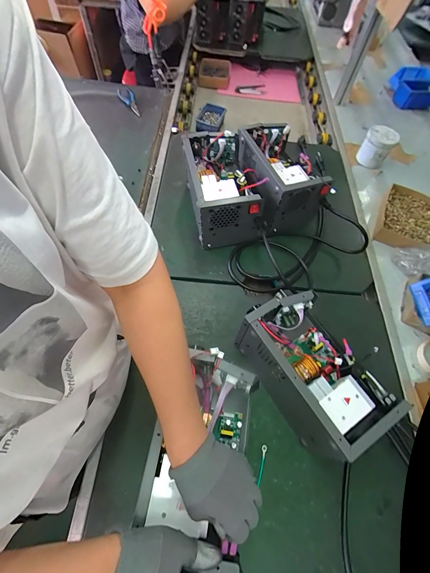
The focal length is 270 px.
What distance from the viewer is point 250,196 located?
1.976 ft

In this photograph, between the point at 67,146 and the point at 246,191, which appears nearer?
the point at 67,146

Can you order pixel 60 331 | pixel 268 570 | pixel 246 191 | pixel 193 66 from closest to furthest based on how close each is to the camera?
pixel 60 331 → pixel 268 570 → pixel 246 191 → pixel 193 66

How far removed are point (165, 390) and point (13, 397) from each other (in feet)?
0.496

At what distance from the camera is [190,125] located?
1015 mm

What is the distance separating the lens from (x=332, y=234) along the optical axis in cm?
80.8

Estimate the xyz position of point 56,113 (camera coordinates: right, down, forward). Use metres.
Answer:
(-0.112, -0.123, 0.192)

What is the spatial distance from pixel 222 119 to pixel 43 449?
1167mm

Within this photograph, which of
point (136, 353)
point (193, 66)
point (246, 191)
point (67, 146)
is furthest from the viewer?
point (193, 66)

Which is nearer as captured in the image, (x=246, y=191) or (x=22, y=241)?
(x=22, y=241)

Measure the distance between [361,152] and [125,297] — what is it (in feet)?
3.290

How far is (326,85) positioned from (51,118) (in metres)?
1.365

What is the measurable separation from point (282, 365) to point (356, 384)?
0.126 m

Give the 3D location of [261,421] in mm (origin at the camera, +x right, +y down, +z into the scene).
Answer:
(90, 265, 533)

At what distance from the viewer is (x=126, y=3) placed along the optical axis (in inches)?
43.35

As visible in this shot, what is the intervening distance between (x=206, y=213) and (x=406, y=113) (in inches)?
44.63

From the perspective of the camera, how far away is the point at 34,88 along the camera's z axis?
175mm

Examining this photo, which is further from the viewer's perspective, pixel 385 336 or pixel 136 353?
pixel 385 336

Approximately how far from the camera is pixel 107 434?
1.607 ft

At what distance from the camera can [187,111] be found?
3.439 ft

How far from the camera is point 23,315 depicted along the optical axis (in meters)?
0.202

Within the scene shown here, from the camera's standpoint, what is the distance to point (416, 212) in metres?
0.828

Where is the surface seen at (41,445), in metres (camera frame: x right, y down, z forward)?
(-0.165, 0.152, 0.260)
